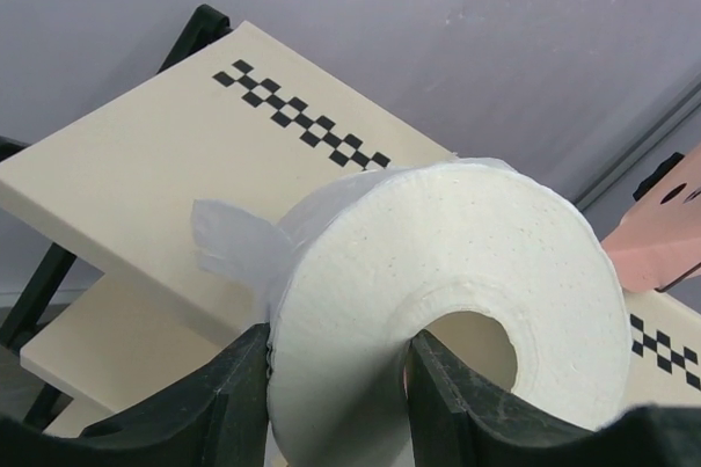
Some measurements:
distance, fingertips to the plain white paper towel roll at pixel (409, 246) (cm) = 3.7
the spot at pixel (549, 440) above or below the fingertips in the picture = below
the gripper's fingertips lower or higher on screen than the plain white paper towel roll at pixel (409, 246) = lower
